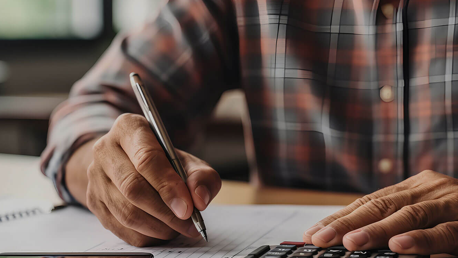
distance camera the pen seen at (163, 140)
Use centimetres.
66.1
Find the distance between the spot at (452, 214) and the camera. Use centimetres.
61.7
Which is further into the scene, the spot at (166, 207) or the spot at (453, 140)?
spot at (453, 140)
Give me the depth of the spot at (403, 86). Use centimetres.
90.7
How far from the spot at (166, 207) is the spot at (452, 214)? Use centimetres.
21.7
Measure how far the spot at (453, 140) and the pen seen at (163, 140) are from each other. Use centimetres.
40.0
